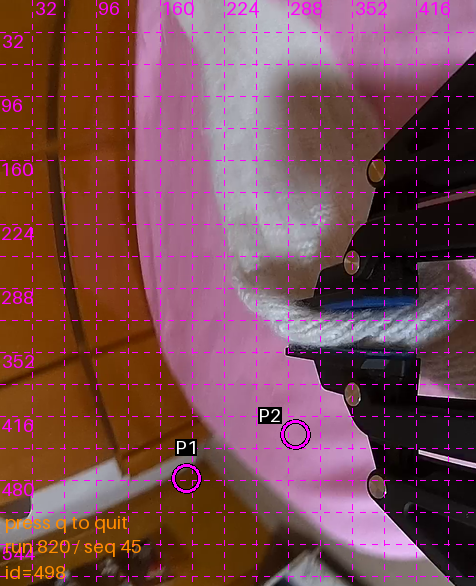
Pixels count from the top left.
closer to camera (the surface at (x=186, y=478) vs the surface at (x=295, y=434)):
surface at (x=295, y=434)
